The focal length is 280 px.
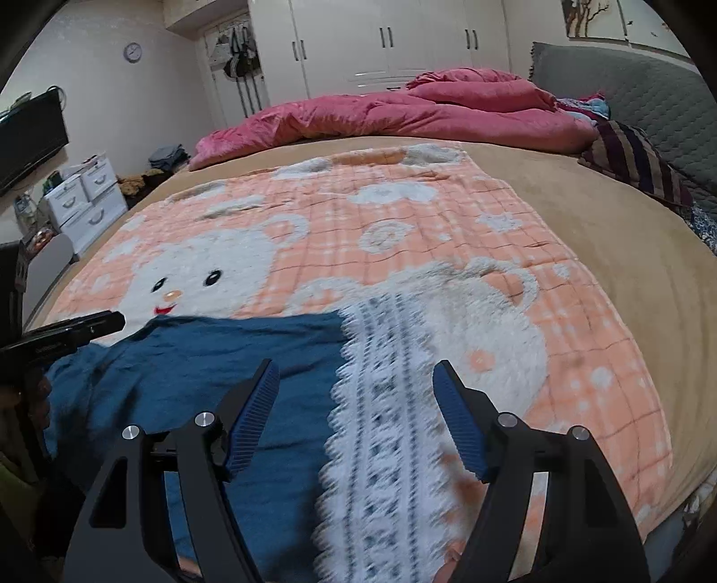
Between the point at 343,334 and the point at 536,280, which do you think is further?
the point at 536,280

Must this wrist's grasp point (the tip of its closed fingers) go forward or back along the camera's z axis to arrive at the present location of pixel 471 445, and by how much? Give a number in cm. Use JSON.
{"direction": "back", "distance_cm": 5.8}

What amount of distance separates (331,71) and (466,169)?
2365mm

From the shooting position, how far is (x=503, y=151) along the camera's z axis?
59.1 cm

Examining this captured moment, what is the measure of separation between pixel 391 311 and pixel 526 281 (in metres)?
0.15

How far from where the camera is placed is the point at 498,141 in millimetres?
644

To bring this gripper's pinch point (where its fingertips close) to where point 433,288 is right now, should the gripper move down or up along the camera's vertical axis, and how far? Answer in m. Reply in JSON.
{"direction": "up", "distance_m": 0.042}

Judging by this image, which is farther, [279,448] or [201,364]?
[201,364]

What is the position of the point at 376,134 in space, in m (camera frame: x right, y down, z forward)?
(0.068, -0.548, 0.827)

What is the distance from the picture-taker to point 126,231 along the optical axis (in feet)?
1.87

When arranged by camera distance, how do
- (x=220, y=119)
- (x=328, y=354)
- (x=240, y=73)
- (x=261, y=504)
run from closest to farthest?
(x=261, y=504), (x=328, y=354), (x=240, y=73), (x=220, y=119)

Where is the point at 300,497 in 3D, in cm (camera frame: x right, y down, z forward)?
(-3.2, 11.6, 12.4)

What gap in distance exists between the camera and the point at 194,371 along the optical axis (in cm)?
20.4

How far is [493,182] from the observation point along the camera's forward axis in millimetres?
405

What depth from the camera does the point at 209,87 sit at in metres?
2.31

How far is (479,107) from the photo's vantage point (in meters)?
0.74

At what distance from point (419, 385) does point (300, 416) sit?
79 mm

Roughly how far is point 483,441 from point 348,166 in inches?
22.93

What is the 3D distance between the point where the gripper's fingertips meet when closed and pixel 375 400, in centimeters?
4.4

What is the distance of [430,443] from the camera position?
0.442 ft

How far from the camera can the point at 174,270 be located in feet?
1.21

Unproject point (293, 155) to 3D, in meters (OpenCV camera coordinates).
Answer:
(-0.194, -0.429, 0.760)

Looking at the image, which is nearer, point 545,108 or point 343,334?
point 343,334

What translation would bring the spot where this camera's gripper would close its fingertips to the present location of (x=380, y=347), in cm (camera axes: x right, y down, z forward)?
(1.5, 0.0, 5.7)

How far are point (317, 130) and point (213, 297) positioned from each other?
81.9 cm

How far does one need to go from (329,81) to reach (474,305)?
2.68 metres

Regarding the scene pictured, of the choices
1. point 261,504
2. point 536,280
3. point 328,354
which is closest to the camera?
point 261,504
